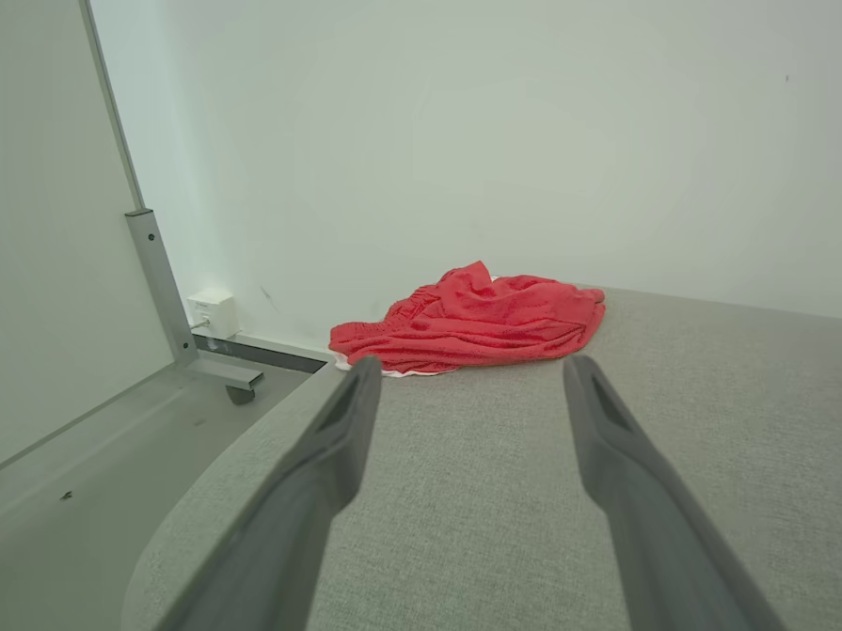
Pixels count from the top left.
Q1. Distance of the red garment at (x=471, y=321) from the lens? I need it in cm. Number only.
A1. 38.9

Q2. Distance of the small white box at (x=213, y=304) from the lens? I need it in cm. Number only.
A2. 95.6

